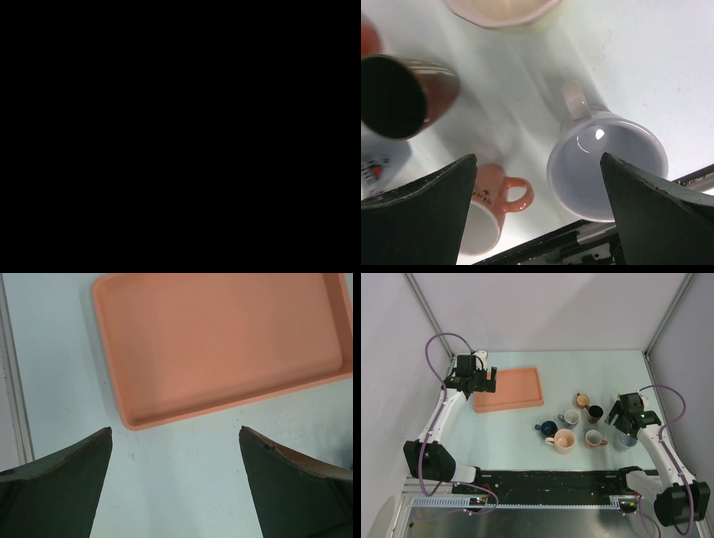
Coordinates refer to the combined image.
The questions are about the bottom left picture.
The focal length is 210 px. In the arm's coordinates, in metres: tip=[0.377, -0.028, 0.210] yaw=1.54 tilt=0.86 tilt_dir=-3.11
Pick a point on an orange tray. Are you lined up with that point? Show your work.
Orange tray: pixel (220, 345)
Where the gripper would land if it went straight down: (183, 416)
Gap right in the picture ≈ 0.054 m
Gap up in the picture ≈ 0.104 m
Picture right, in the arm's axes = (cos(yaw), sin(yaw)) = (cos(1.54), sin(1.54)) = (0.031, 1.000)
Picture up, in the arm's axes = (-sin(yaw), cos(yaw)) = (-1.000, 0.031)
Move = gap right · picture right + gap up · picture up = 0.054 · (0.031, 1.000) + 0.104 · (-1.000, 0.031) = (-0.102, 0.057) m
Goal = tip + move = (0.377, -0.028) + (-0.102, 0.057) = (0.275, 0.029) m
Distance to move = √((-0.102)² + 0.057²) = 0.117 m
Lined up (within 0.02 m)? 0.117 ≥ 0.02, so no
